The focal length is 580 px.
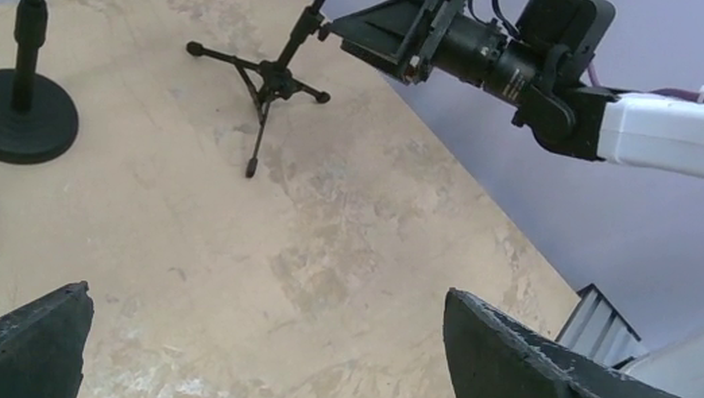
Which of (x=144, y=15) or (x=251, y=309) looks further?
(x=144, y=15)

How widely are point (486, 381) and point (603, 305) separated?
810 mm

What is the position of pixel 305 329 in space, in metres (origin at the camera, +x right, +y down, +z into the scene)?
(-0.048, 0.132, 0.583)

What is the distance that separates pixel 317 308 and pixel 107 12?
43.2 centimetres

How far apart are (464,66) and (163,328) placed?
36.7 centimetres

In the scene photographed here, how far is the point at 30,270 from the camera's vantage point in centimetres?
47.1

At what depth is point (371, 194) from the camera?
0.741 metres

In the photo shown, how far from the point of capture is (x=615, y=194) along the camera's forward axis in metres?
0.791

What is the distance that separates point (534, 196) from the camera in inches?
33.77

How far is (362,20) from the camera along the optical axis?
55.9 cm

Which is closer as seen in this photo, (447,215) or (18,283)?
(18,283)

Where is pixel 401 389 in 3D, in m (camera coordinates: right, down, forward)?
(0.050, 0.197, 0.604)

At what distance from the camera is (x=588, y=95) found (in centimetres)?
49.8

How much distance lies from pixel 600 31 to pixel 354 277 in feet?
1.121

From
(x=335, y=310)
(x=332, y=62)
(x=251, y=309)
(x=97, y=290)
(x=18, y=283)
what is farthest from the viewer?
(x=332, y=62)

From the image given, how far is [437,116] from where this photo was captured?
0.888m

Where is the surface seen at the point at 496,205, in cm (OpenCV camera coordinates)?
(20.9, 1.0, 86.7)

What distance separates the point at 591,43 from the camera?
51.4cm

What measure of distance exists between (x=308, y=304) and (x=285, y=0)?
0.499 meters

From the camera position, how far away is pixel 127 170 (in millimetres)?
573

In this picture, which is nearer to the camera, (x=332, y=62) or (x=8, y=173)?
(x=8, y=173)

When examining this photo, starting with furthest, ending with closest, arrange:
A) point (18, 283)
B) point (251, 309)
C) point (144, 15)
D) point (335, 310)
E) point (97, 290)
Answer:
point (144, 15) → point (335, 310) → point (251, 309) → point (97, 290) → point (18, 283)

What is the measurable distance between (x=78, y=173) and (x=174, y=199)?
9.6 cm
